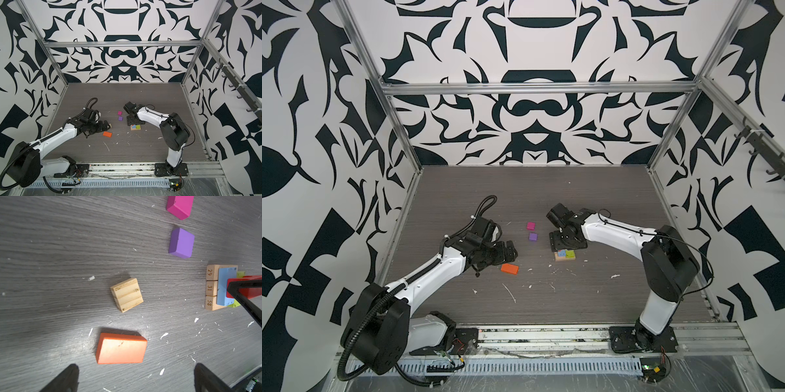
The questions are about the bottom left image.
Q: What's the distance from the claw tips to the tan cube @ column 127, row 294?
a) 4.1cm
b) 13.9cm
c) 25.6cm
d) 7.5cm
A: d
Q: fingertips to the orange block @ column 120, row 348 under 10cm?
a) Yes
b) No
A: a
